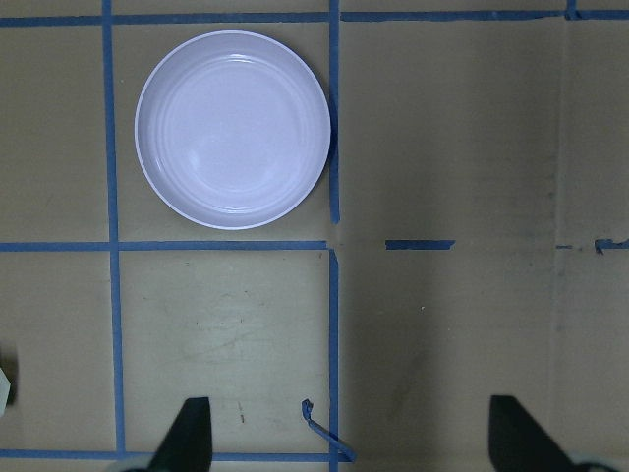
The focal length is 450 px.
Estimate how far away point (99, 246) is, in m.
0.500
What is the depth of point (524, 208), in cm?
48.8
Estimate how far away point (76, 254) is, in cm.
50.1
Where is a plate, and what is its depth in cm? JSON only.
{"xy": [232, 113], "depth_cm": 48.3}
